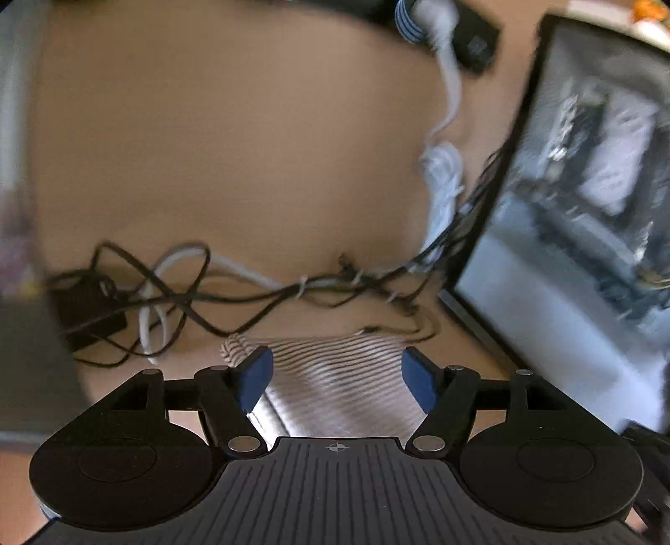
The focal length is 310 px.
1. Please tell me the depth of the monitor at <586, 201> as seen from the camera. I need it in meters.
0.22 meters
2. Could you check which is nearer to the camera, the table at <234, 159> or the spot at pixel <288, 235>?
the table at <234, 159>
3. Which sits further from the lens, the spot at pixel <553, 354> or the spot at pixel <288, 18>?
the spot at pixel <553, 354>
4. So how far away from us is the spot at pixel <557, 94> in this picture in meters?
0.22 meters
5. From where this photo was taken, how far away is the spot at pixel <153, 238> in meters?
0.24 meters
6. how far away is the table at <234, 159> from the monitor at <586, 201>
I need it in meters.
0.33 meters
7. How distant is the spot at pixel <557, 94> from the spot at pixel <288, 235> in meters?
0.33 meters
